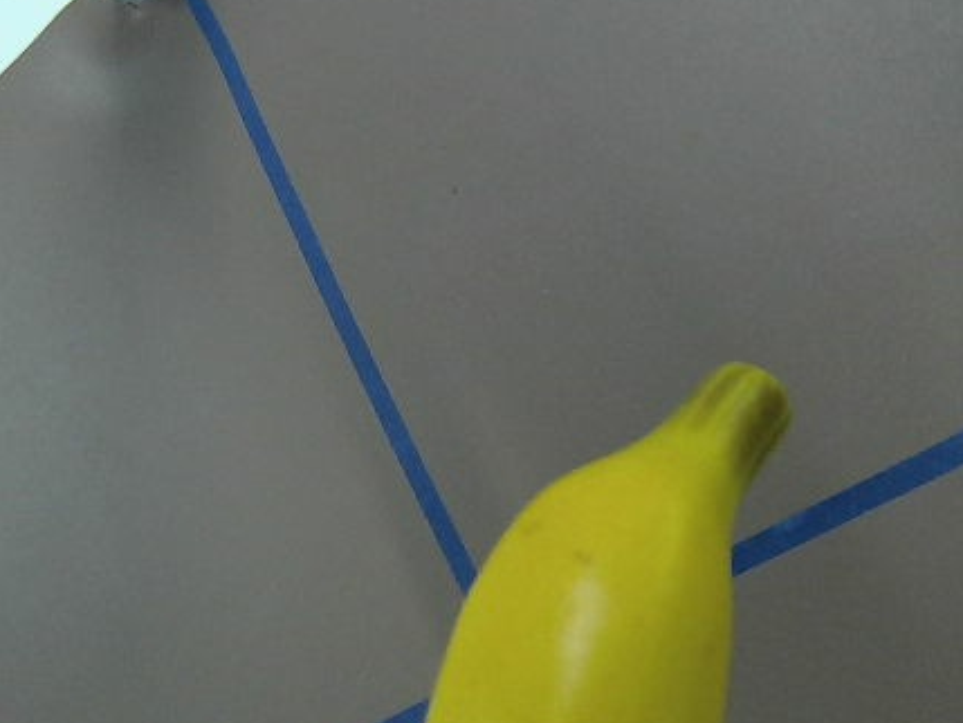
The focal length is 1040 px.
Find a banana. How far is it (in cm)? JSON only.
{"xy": [578, 706], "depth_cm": 12.4}
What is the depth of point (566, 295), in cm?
42.0
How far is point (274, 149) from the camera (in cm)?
49.2
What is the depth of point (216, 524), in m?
0.480
